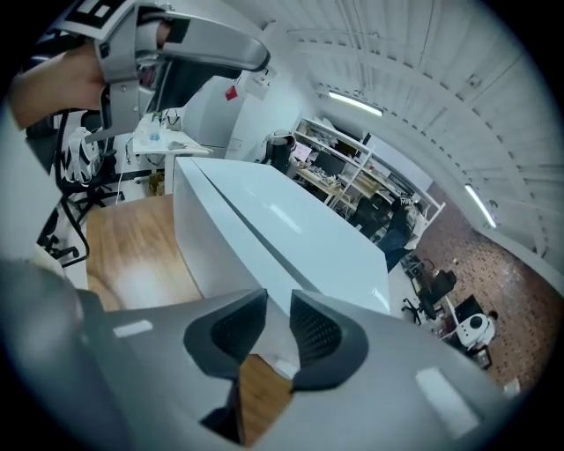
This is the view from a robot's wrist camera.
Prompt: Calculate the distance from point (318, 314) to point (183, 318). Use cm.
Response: ~7.2 centimetres

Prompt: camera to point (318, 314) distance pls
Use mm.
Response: Estimated at 66 millimetres.

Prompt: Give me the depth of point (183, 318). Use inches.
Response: Estimated at 1.9 inches.

